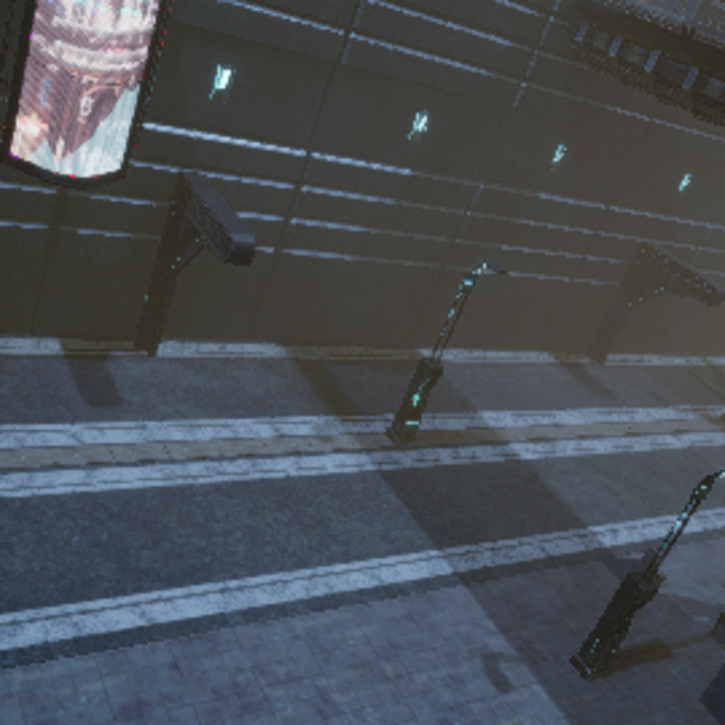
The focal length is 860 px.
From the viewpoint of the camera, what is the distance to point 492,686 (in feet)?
54.7

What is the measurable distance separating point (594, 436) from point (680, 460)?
10.1ft

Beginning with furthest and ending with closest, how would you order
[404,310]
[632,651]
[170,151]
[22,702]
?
[404,310] > [170,151] > [632,651] > [22,702]

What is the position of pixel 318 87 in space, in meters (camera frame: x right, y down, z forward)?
(-1.14, -7.01, 21.39)

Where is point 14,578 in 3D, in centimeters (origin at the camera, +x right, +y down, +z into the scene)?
(-599, 367, 1497)

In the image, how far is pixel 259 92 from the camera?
20684mm

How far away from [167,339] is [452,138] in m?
9.86

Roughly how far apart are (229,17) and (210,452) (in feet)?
32.5

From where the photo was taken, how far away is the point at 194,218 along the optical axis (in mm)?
19858

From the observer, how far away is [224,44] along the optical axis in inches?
771

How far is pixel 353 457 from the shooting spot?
71.2ft

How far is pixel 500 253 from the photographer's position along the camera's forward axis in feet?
91.1

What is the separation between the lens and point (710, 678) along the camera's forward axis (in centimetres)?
1912

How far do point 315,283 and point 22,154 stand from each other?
909 centimetres

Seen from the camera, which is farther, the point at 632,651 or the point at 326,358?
the point at 326,358

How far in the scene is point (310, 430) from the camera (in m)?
22.1

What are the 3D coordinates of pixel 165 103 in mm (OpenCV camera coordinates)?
(-4615, -6083, 19706)

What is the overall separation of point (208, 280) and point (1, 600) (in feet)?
35.3

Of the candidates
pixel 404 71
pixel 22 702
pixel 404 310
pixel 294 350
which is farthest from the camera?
pixel 404 310

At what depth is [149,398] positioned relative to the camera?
20.9 meters

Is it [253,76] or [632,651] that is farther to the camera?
[253,76]

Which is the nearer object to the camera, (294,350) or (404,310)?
(294,350)

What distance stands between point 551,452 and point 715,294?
8558 millimetres
